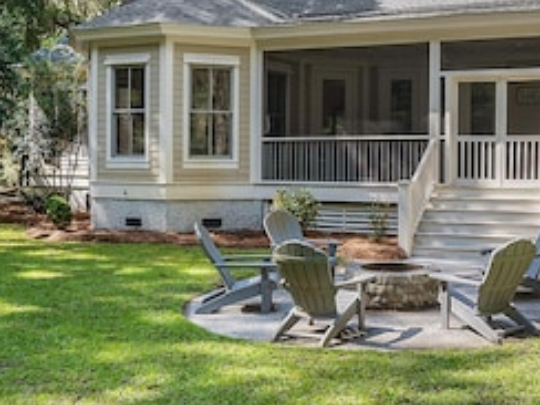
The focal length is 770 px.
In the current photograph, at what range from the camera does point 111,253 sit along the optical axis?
36.6 ft

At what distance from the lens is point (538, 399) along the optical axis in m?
4.28

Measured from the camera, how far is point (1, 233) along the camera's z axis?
13.7 metres

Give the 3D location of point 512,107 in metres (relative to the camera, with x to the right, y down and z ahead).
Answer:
(4.53, -1.78, 13.78)

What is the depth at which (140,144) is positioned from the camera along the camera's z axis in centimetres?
1348

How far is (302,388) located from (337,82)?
11.7m

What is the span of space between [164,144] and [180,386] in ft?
27.9

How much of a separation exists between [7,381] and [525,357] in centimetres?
334

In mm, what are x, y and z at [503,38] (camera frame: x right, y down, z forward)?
(3779, -2663, 11910)

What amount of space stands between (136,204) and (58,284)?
488cm

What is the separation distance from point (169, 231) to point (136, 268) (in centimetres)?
343

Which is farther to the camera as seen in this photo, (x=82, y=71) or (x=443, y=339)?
(x=82, y=71)

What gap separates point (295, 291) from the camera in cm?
593

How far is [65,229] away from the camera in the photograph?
44.6 feet

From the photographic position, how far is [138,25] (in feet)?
41.9

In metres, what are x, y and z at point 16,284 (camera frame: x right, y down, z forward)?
(-2.57, 0.84, 8.71)

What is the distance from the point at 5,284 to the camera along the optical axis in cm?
872

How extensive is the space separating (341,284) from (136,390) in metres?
2.18

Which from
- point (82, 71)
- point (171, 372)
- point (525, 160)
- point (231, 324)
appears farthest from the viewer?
point (82, 71)

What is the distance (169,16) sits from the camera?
1320cm

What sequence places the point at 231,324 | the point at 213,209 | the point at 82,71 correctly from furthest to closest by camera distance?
the point at 82,71 > the point at 213,209 > the point at 231,324

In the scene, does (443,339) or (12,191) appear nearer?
(443,339)

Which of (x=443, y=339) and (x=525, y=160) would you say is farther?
(x=525, y=160)
